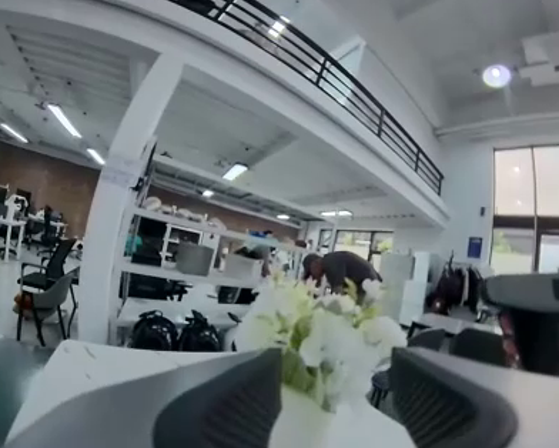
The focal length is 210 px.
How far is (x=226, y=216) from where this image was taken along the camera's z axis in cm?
669.6

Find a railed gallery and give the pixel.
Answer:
[237, 23]

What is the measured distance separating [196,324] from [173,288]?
5.399 feet

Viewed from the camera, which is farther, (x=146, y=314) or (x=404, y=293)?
(x=404, y=293)

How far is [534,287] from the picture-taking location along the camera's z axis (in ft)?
0.297

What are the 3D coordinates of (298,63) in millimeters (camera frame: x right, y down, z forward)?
(140, -2071, 2495)

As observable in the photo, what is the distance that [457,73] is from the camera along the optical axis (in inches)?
128.49

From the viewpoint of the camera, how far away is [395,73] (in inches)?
129.16

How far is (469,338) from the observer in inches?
33.48

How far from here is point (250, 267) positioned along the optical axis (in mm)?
2030

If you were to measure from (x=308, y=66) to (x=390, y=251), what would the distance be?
4420 mm

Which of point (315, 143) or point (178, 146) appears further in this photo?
point (178, 146)

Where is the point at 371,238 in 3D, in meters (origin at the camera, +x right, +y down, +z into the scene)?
(2.557, 0.394, 5.628)

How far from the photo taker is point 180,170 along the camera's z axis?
1.837 metres

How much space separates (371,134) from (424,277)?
3.273 m

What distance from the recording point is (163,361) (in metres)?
0.469

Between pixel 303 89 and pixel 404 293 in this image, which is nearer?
pixel 303 89

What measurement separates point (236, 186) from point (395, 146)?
2.970m
